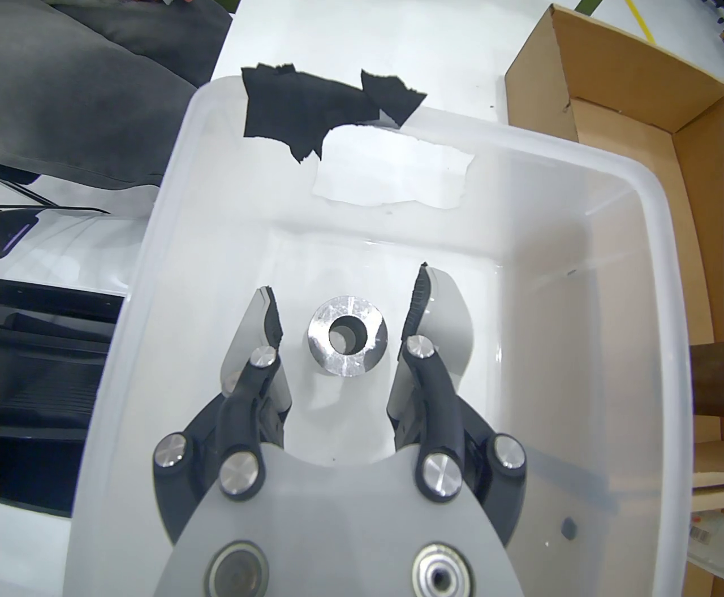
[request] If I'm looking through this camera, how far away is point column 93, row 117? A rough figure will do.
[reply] It's 31 cm away.
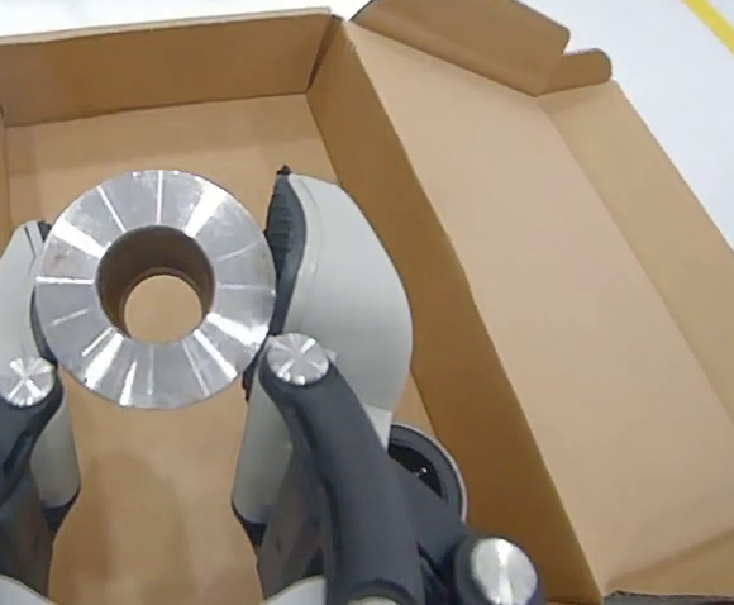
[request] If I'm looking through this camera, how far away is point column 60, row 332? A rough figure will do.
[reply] It's 9 cm away.
